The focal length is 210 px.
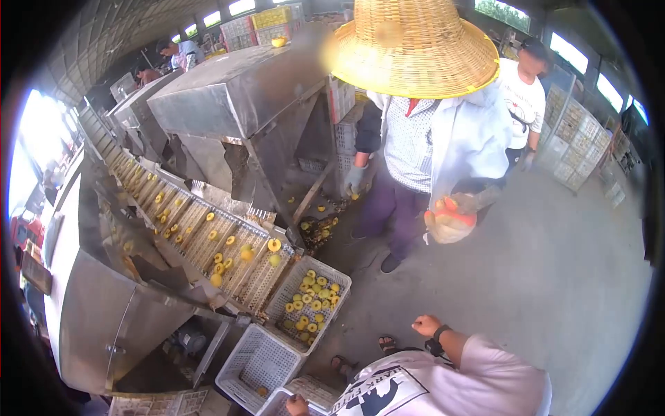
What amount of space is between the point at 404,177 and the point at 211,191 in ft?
3.797

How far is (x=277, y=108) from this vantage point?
74.3 cm

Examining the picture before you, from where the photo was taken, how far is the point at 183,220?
4.028 ft

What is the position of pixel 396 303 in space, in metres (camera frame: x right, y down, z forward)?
(0.413, 0.604, 1.296)

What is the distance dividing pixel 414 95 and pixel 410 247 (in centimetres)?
113.0

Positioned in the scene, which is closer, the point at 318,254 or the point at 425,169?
the point at 425,169

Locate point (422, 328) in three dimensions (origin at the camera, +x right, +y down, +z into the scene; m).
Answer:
(0.284, 0.375, 0.579)

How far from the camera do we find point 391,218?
4.409 ft

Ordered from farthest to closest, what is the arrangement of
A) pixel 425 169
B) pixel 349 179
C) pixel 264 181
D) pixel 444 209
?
pixel 349 179, pixel 264 181, pixel 425 169, pixel 444 209

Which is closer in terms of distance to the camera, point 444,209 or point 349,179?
point 444,209

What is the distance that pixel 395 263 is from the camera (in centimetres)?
137.5

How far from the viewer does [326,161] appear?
143.2 centimetres

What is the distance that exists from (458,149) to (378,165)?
912 mm

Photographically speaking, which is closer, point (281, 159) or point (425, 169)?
point (425, 169)

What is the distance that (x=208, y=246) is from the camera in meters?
1.094

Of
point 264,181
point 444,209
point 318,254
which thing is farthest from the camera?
point 318,254

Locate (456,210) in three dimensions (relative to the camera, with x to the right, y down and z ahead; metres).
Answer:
(0.220, -0.005, 0.340)

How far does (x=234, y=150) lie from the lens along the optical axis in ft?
2.701

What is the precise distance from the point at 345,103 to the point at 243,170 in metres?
0.780

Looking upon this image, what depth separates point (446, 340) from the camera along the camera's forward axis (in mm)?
450

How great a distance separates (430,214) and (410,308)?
1.065 metres

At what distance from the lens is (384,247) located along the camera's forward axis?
1425 mm

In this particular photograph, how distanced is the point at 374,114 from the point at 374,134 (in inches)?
3.43
